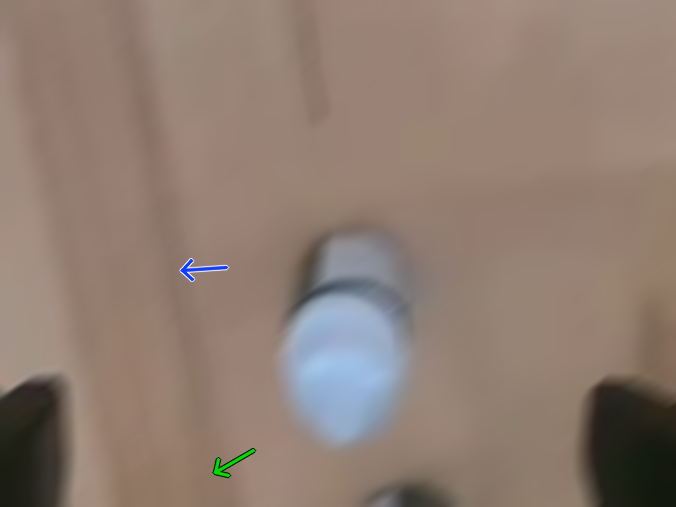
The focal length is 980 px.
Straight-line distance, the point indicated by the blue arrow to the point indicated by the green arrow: 42 mm.
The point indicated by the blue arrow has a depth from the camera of 171 mm.
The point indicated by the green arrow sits 185 mm from the camera.
